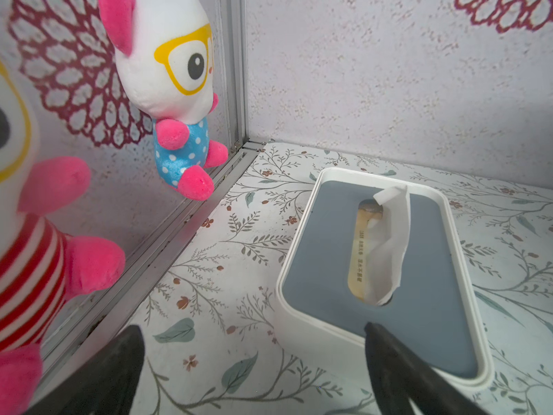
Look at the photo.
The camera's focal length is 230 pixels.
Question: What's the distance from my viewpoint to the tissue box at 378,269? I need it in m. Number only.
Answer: 0.171

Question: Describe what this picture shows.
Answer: A tissue box with a tissue sticking out sits on a leaf-patterned surface, with two stuffed toys on the left and two dark gripper fingers at the bottom.

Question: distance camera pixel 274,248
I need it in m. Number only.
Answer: 0.257

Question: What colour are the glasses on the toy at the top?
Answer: The glasses are yellow.

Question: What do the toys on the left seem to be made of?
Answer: Soft plush fabric

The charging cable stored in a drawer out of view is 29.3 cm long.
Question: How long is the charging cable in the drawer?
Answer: 29.3 cm

